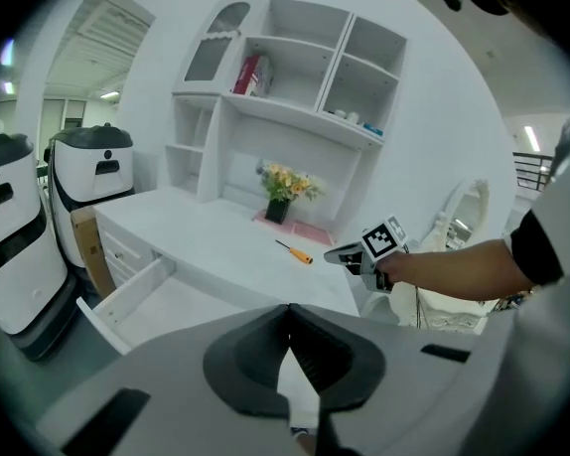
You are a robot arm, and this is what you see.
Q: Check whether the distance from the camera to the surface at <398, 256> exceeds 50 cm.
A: No.
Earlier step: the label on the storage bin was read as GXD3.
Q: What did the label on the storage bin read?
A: The label on the storage bin read GXD3.
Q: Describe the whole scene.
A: A white desk with shelves above it stands in an indoor space, with one of its drawers pulled open and a few items on its top, including flowers and a screwdriver. Black gripper jaws are in the foreground, and a person's arm reaches in from the right holding a device with a black-and-white marker. Large white and black machines stand on the left, and an ornate white mirror is on the right.
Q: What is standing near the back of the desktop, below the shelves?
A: It is a dark vase holding yellow and orange flowers.
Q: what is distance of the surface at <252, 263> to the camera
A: Approximately 43.1 cm.
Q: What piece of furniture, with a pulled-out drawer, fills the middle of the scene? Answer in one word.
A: Desk
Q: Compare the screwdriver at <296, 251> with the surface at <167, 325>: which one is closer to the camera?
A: The surface at <167, 325>.
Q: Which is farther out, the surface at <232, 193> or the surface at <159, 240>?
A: The surface at <232, 193>.
